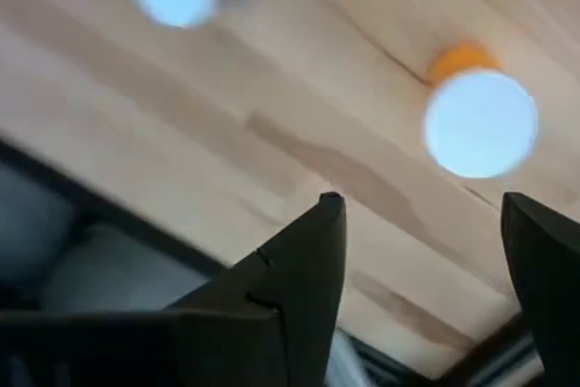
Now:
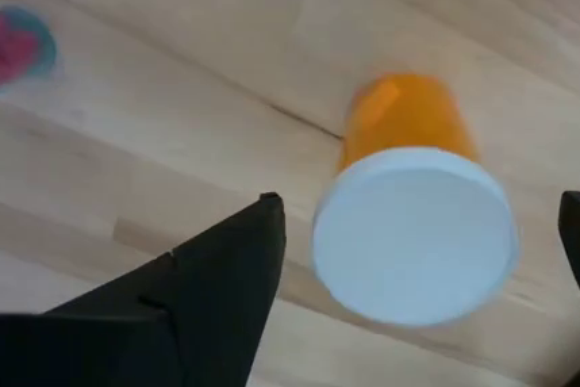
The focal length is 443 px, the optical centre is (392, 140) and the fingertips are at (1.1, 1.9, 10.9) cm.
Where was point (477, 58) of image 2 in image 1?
[518, 41]
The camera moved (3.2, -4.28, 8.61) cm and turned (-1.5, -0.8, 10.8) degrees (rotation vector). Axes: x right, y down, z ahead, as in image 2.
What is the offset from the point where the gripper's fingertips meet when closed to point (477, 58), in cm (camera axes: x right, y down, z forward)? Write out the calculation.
In image 1: (518, 41)
Lens distortion: small
Without the rotation = (518, 41) rotated by (1.5, 0.8, -10.8) degrees = (503, 6)
Shift in y = 6 - 58 = -52 px
Pixels from centre = 6 - 140 = -134 px
Depth = (focal length × move down - pixels from centre × move ahead) / shift = (443 × (-4.28) - (-134) × 8.61) / (-52) = (-1896.04 - (-1153.74)) / (-52) = -742.3 / (-52) = 14.3 cm
Right of the camera = (x - centre x) × depth / focal length = (477 - 392) × 14.3 / 443 = 2.7 cm
Down from the camera = (y - centre y) × depth / focal length = (58 - 140) × 14.3 / 443 = -2.6 cm
From the fingertips = (right, down, depth) - fingertips = (2.7, -2.6, 14.3) - (1.1, 1.9, 10.9) = (1.6, -4.5, 3.4) cm
Would closing now pinch that exact spot? no
